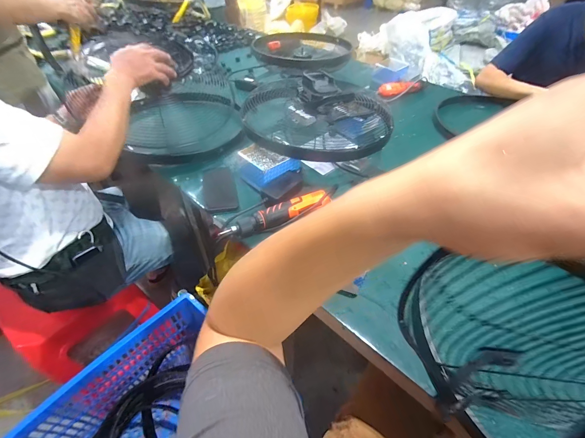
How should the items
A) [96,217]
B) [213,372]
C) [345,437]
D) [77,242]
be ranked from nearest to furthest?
1. [213,372]
2. [345,437]
3. [77,242]
4. [96,217]

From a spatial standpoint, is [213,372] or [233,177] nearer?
[213,372]

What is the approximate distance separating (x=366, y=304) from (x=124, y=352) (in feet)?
2.35

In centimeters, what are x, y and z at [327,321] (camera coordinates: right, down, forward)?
(6.5, 19.3, 51.6)

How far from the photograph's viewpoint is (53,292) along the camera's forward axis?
0.64 m

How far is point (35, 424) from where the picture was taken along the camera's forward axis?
66.5 cm

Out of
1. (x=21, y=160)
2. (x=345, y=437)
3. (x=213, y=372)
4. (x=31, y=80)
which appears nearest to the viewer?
(x=213, y=372)

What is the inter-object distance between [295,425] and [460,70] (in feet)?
9.47

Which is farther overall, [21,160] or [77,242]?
[77,242]

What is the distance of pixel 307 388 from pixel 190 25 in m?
2.09

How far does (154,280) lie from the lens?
1366 mm

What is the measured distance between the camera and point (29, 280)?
60.6cm

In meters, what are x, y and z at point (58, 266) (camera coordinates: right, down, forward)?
(-0.558, 0.113, 0.655)

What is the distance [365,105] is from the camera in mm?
931

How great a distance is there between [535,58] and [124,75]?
161.1 cm

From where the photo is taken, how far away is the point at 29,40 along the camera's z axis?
4.025ft

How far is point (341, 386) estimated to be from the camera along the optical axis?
1052 mm

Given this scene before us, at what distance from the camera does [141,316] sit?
0.93m

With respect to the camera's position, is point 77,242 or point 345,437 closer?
point 345,437

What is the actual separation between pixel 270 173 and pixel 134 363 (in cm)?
77.6

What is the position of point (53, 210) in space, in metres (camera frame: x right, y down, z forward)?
(-0.520, -0.018, 0.597)

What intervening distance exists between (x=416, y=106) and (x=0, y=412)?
2016 mm

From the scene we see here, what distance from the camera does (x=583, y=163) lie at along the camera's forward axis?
106mm
